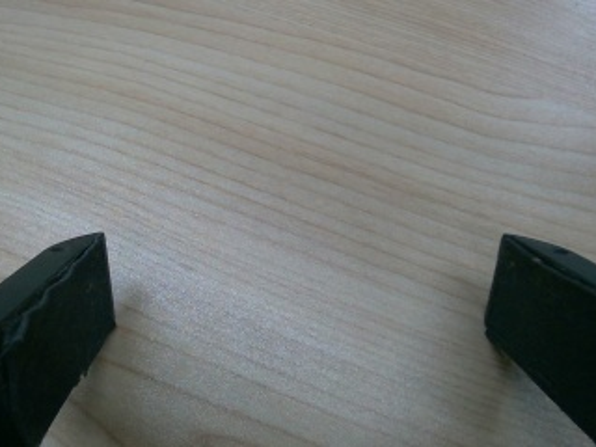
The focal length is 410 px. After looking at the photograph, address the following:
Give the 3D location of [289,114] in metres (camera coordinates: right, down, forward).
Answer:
(-0.003, -0.034, 0.126)

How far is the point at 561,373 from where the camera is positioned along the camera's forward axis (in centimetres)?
7.3

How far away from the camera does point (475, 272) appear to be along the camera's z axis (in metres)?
0.106

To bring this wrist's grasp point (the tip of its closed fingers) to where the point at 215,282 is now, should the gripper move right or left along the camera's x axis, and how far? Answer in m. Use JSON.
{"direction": "left", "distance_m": 0.019}

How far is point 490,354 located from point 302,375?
0.044 meters

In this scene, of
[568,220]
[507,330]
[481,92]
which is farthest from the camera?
[481,92]

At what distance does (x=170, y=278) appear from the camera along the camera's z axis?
99mm

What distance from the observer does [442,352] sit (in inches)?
3.77

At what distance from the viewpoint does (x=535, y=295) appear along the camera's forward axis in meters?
0.078

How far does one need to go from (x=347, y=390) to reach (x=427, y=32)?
12.4cm

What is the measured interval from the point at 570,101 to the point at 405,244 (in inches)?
3.09

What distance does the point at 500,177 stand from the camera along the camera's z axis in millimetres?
120

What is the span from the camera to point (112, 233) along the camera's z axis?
103 millimetres

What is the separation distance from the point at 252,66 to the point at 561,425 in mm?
127

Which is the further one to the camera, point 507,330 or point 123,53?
point 123,53

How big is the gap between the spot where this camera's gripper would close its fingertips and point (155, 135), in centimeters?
5.4

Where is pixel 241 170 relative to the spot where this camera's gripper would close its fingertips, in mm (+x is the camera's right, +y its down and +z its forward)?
(-15, -22, 2)

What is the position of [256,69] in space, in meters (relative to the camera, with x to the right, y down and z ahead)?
(-0.014, -0.051, 0.134)

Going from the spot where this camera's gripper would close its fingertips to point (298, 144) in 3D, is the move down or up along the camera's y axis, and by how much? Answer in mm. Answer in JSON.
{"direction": "up", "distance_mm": 30}

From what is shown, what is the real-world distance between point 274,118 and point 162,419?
0.287 ft

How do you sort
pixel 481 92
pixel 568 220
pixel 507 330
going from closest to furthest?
pixel 507 330, pixel 568 220, pixel 481 92

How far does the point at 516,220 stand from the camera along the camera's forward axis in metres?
0.114

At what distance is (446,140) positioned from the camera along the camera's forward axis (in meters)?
0.125

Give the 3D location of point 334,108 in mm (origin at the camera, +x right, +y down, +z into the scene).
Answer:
(11, -36, 128)

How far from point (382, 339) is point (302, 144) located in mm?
59

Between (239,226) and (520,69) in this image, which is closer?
(239,226)

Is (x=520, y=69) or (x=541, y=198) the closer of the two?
(x=541, y=198)
